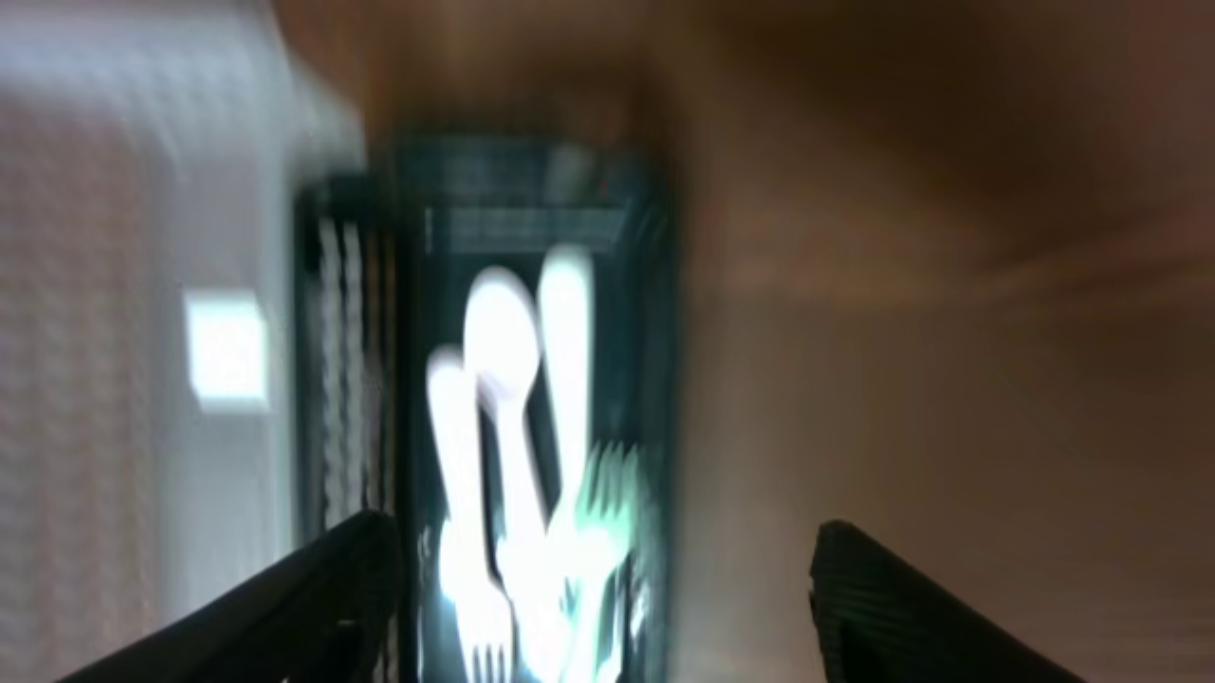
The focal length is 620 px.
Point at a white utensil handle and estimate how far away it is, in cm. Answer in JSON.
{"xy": [566, 277], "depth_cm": 27.6}
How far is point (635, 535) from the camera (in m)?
0.282
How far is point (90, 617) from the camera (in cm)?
30.1
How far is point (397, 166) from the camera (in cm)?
27.6
